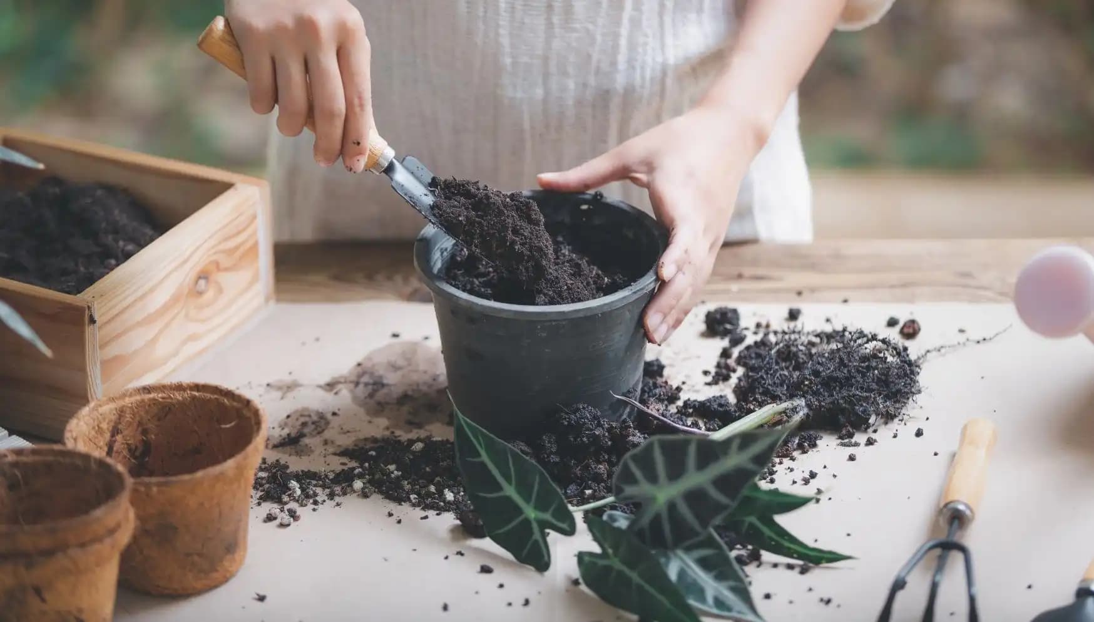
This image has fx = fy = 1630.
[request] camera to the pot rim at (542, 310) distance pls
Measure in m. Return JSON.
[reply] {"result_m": 0.989}
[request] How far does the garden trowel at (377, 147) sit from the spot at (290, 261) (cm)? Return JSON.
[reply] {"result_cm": 28.0}
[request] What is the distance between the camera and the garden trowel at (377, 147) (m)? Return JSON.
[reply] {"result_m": 1.049}
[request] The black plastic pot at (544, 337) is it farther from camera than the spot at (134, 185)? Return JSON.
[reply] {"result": false}
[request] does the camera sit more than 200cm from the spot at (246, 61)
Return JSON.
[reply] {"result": false}
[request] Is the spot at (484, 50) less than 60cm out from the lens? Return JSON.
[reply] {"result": false}
